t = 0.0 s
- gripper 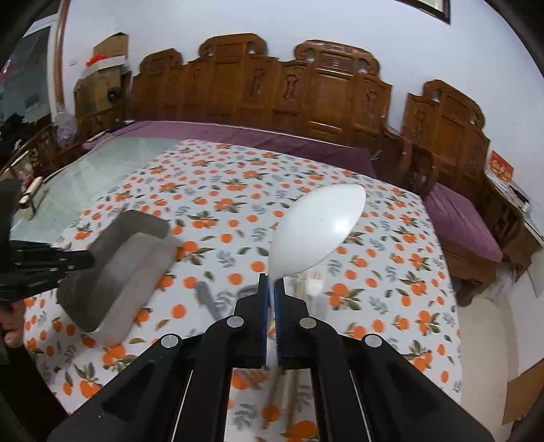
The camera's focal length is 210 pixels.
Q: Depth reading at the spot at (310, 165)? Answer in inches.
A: Approx. 23.4 inches
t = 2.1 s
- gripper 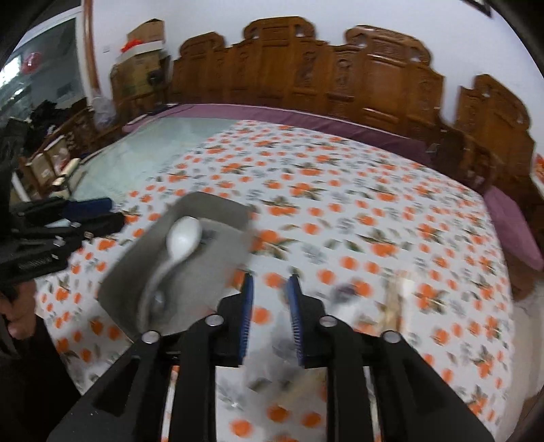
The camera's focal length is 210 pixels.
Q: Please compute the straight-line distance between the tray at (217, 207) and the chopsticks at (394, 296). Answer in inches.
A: Approx. 10.9 inches
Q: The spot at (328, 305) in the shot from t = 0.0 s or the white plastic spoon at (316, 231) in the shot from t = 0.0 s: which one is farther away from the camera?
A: The spot at (328, 305) in the shot from t = 0.0 s
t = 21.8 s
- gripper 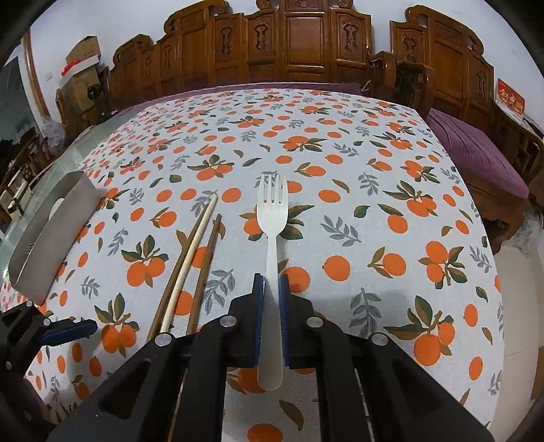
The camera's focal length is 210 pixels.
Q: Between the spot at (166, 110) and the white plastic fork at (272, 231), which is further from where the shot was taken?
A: The spot at (166, 110)
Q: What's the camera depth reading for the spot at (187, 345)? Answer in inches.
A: Approx. 2.7 inches
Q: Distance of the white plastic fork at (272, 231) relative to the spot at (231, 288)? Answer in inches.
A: Approx. 2.1 inches
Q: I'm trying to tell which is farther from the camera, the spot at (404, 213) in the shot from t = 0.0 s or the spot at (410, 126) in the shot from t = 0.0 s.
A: The spot at (410, 126) in the shot from t = 0.0 s
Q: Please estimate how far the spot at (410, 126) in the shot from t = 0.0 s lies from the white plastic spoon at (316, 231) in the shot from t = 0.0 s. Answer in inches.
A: Approx. 51.4 inches
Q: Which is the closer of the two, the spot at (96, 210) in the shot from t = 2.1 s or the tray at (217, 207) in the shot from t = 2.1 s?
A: The spot at (96, 210) in the shot from t = 2.1 s
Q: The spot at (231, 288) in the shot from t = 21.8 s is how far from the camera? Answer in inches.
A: Approx. 5.8 inches
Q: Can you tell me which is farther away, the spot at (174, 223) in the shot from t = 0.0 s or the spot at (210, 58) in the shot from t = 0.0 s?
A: The spot at (210, 58) in the shot from t = 0.0 s
